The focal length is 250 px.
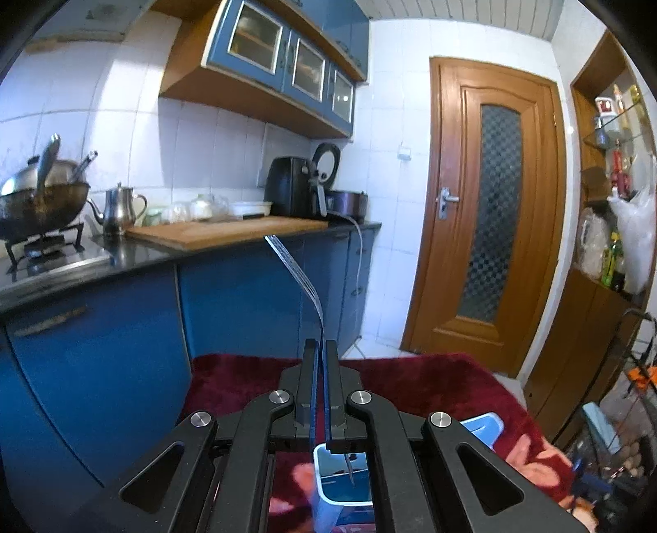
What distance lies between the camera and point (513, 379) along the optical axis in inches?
48.14

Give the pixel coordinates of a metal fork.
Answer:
(311, 290)

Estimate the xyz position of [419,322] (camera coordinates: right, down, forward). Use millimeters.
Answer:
(593, 260, 1461)

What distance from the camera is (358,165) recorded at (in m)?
1.44

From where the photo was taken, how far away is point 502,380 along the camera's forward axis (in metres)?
1.23

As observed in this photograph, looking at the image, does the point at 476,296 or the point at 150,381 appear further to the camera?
the point at 476,296

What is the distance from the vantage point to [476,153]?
107.5cm

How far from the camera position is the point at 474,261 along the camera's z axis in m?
1.24

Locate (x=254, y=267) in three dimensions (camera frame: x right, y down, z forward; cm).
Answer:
(-17.8, -3.3, 64.8)

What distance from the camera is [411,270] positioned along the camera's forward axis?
57.12 inches

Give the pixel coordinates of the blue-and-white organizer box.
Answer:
[343, 502]

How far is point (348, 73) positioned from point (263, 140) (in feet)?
2.25

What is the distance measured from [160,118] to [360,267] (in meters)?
1.23

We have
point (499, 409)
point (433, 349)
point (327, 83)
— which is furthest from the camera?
point (433, 349)

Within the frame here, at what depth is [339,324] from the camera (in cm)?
130.1

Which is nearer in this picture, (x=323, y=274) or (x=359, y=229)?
(x=323, y=274)

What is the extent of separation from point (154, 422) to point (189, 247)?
0.41 meters

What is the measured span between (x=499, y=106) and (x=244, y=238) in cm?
153.0

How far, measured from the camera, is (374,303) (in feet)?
5.29
